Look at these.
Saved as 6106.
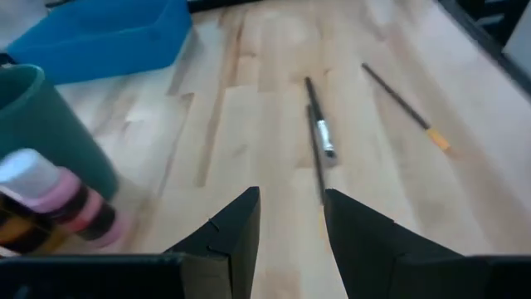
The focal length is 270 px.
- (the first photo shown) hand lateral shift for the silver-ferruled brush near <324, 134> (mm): right by 45
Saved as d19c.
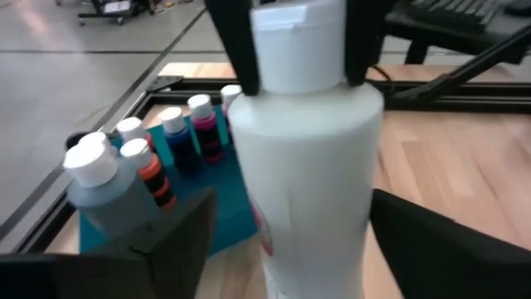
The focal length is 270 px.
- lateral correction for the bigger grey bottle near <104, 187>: left
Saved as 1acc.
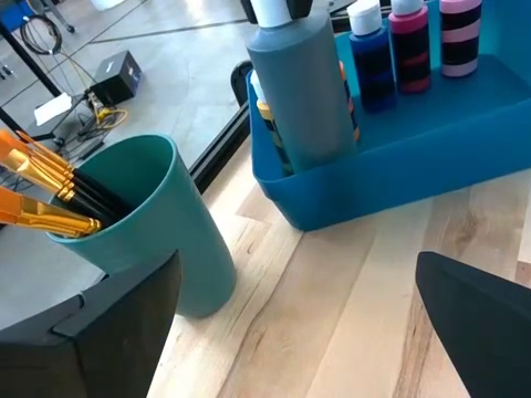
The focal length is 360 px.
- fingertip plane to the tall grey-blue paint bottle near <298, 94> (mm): 120
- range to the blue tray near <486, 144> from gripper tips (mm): 193
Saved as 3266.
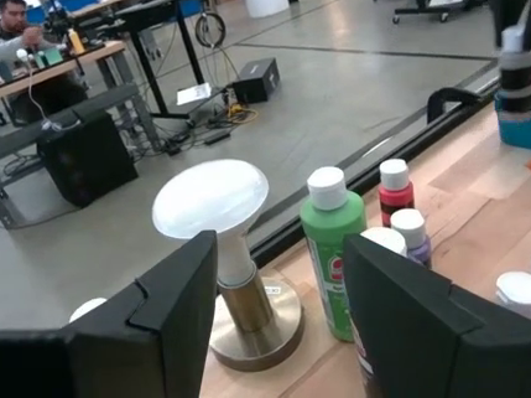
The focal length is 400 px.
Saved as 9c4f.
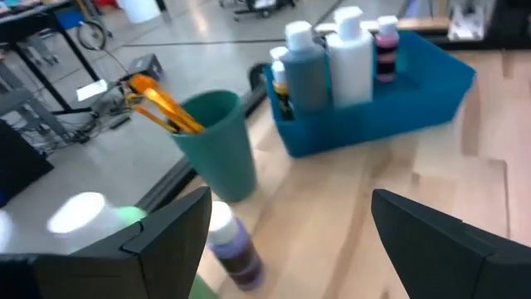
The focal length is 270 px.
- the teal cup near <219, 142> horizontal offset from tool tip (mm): left by 58
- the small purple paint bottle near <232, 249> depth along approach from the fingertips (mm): 77
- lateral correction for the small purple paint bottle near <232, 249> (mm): left by 38
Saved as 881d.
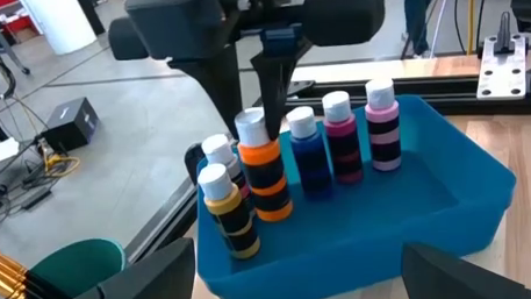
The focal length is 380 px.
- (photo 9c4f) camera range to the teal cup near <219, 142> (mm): 268
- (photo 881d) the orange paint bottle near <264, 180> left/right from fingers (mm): left by 11
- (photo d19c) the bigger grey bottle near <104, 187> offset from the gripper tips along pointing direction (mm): 75
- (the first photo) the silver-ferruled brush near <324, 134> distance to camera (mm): 270
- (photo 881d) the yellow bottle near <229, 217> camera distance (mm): 345
